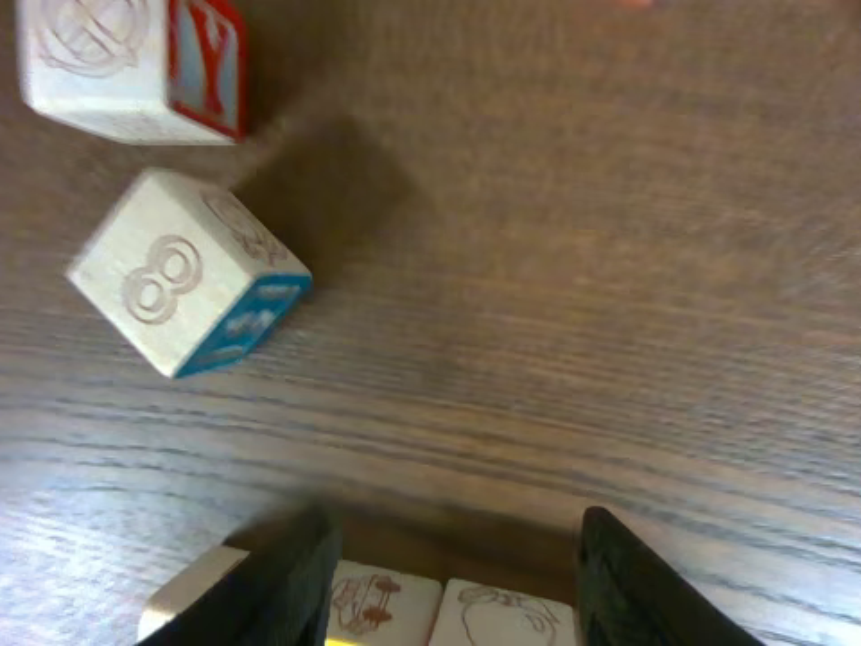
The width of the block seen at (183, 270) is 1.6 inches.
